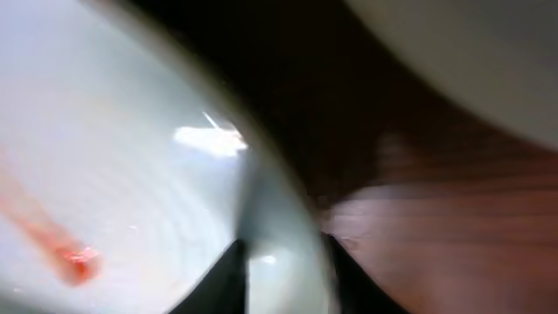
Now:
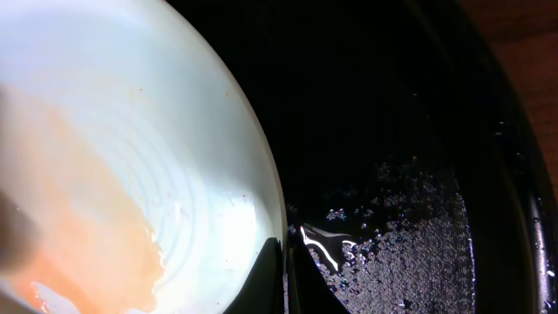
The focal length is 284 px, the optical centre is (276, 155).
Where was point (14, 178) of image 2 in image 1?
out of view
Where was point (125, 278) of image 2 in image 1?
out of view
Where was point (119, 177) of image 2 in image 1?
out of view
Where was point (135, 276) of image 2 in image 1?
out of view
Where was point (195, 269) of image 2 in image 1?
out of view
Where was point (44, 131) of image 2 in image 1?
out of view
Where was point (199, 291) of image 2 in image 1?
out of view
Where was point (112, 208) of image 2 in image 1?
out of view
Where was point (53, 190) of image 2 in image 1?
out of view
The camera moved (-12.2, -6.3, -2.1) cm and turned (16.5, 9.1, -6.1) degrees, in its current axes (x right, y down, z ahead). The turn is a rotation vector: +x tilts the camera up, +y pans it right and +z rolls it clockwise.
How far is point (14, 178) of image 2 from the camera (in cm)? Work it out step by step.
In image 1: out of view, so can't triangulate
Depth by eye ≈ 12.9 cm
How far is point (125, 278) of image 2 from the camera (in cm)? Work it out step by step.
In image 1: out of view, so can't triangulate
Depth by eye ≈ 13.1 cm
